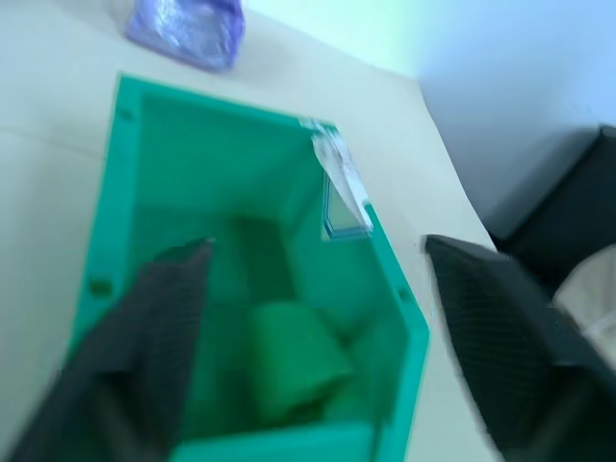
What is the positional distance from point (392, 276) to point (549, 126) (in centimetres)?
79.2

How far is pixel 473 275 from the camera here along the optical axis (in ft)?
0.248

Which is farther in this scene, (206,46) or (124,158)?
(206,46)

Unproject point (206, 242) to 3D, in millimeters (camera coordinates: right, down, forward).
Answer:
(-24, 3, 96)

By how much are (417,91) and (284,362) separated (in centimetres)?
63.7

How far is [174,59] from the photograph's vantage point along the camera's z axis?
38.8cm

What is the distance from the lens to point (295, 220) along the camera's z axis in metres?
0.256

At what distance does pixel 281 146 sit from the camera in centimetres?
22.5

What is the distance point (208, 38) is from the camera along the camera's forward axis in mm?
378

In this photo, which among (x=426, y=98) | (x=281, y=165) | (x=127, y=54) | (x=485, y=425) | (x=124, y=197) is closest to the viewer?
(x=485, y=425)

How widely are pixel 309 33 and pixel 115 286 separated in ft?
1.906

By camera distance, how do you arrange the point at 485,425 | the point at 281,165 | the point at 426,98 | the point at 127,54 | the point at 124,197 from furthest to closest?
the point at 426,98 > the point at 127,54 > the point at 281,165 > the point at 124,197 > the point at 485,425

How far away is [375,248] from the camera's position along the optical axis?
0.592 ft

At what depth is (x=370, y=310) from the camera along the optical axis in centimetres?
18.1

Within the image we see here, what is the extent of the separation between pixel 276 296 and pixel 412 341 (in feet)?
0.332

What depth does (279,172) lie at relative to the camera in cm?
23.9

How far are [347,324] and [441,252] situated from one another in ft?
0.371

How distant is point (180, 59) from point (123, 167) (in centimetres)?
26.9

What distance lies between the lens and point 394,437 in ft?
0.495

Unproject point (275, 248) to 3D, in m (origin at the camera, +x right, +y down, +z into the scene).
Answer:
(-0.019, 0.012, 0.259)

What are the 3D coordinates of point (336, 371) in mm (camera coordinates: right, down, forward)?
(15, 64, 173)

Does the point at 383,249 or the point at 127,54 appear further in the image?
the point at 127,54
